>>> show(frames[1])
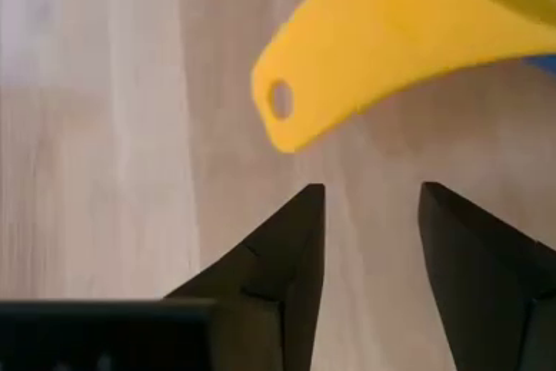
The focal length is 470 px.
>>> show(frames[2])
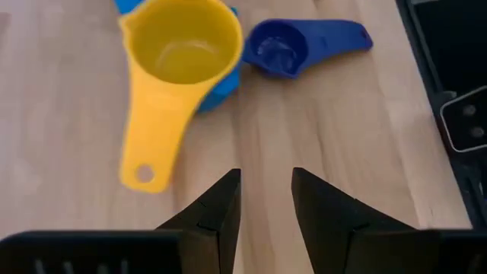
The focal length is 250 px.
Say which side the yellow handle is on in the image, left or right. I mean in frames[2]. Left
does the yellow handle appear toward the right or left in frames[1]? Right
